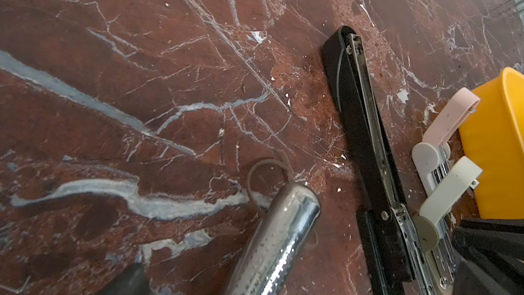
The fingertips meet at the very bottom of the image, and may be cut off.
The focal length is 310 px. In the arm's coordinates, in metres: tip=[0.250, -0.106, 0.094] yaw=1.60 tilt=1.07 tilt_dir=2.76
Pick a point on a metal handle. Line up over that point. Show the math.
Metal handle: at (266, 269)
Spot straight below the gripper: (196, 280)
Gap right in the image ≈ 0.023 m
Gap up in the image ≈ 0.003 m
Image right, in the arm's axes = (cos(yaw), sin(yaw)) = (cos(1.60), sin(1.60)) = (-0.029, 1.000)
Image up, in the arm's axes = (-sin(yaw), cos(yaw)) = (-1.000, -0.029)
Move = gap right · image right + gap up · image up = 0.023 · (-0.029, 1.000) + 0.003 · (-1.000, -0.029) = (-0.004, 0.023) m
Target = tip + move = (0.250, -0.106) + (-0.004, 0.023) = (0.246, -0.083) m
Length of the move = √((-0.004)² + 0.023²) = 0.023 m
Lined up to begin with (within 0.02 m)? 0.023 ≥ 0.02, so no
